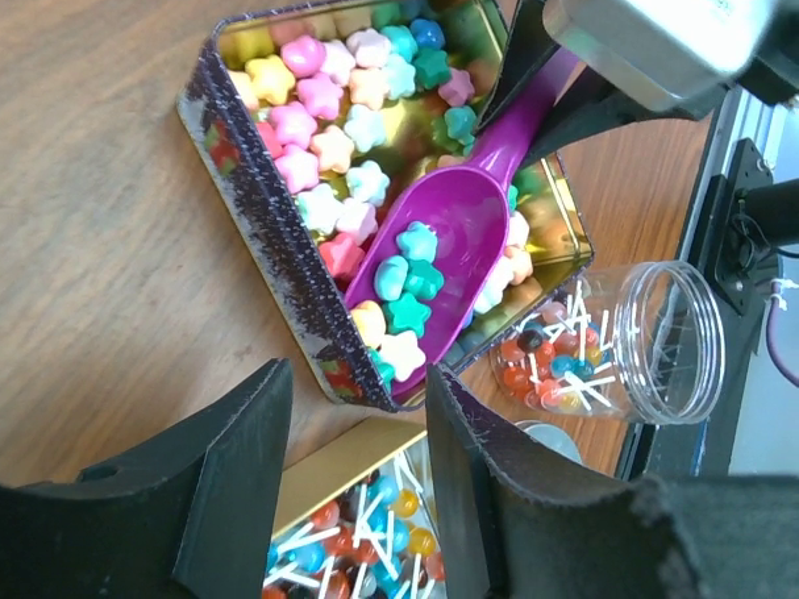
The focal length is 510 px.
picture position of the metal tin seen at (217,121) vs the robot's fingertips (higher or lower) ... higher
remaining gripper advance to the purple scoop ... 13 centimeters
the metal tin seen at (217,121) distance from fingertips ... 12 centimeters
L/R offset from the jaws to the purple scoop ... 5 centimeters right
